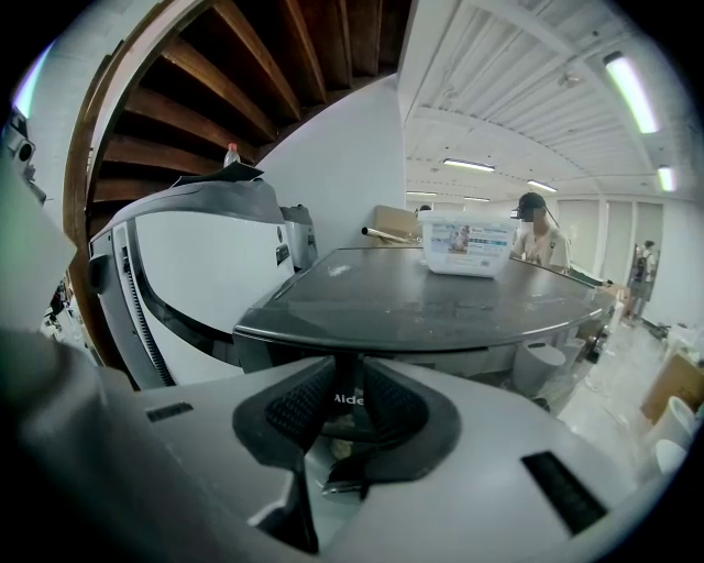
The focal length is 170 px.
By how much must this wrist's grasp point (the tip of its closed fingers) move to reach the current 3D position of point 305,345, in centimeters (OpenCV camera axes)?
(-2.7, -0.5, 0.4)

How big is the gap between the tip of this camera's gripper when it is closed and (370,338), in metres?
0.02

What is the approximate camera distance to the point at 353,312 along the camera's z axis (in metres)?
0.15

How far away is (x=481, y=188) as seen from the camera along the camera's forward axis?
12.132 feet

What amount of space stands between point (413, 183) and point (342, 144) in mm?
3628

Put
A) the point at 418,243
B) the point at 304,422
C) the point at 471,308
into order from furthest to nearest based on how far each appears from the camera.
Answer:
1. the point at 418,243
2. the point at 471,308
3. the point at 304,422

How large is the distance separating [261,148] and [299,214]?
931 millimetres

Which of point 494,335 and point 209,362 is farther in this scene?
point 209,362

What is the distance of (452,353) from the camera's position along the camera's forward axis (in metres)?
0.10

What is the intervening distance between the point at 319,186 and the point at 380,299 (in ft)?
4.86

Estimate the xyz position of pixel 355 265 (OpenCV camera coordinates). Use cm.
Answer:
(0.5, -2.6, 33.0)

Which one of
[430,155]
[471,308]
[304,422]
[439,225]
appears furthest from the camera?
[430,155]

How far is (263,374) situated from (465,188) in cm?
545.5

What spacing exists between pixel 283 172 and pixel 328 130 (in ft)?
1.81

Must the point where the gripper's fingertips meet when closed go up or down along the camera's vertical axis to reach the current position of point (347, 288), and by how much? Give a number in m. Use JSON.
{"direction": "up", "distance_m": 0.040}

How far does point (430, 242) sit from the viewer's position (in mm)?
244

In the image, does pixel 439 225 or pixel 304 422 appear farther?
pixel 439 225

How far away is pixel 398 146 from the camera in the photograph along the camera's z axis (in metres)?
1.24

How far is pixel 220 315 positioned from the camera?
0.969ft

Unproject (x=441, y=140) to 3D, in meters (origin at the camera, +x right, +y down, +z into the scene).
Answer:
(1.589, -2.489, 2.255)

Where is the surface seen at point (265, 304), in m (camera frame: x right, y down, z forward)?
(-0.094, 0.028, 0.165)

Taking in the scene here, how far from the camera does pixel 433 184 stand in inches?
155.84

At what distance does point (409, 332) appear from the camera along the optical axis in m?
0.11

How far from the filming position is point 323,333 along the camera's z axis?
11.7 cm

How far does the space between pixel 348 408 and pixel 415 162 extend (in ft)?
14.76

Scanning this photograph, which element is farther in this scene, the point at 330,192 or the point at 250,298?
the point at 330,192

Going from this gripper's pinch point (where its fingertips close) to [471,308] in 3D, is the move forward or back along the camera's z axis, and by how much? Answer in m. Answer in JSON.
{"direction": "forward", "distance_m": 0.034}
